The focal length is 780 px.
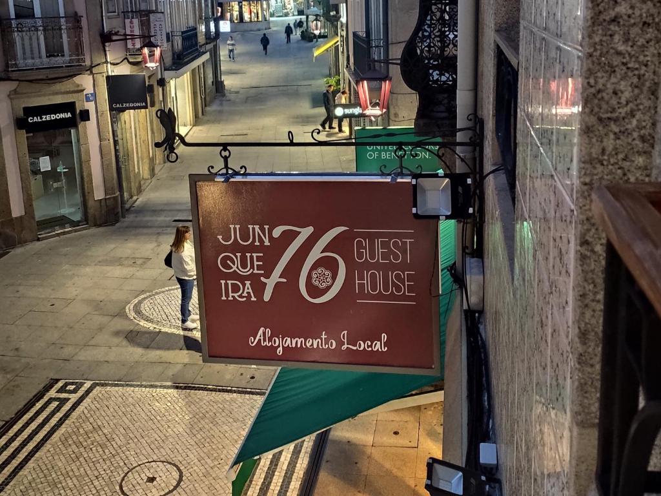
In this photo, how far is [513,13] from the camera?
170 inches

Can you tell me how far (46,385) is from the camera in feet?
33.0

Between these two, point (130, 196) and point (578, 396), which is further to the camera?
point (130, 196)

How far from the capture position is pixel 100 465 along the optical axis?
321 inches

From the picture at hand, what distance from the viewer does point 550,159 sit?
1.81 m

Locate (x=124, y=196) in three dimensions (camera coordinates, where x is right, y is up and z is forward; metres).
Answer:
(-4.88, 1.21, 18.36)

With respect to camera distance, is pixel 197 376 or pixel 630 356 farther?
pixel 197 376

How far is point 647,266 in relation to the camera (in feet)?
2.77

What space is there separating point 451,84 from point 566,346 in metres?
6.30

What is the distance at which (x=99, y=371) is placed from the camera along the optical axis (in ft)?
34.1

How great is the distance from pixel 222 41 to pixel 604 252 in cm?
6354

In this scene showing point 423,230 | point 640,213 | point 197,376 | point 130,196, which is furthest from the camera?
point 130,196

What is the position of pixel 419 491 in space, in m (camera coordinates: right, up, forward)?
(0.87, -2.39, 7.61)

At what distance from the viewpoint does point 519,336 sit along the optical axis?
2469mm

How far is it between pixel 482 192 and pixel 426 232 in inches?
35.1

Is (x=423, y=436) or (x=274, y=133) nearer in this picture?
(x=423, y=436)

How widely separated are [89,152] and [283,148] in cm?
841

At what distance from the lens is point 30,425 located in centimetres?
908

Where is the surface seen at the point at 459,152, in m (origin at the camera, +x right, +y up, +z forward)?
(0.97, 0.72, 5.81)

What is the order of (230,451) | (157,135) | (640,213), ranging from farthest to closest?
(157,135) → (230,451) → (640,213)

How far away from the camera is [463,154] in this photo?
5793 millimetres

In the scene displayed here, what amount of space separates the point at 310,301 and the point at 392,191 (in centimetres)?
87

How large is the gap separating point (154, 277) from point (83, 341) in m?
2.73
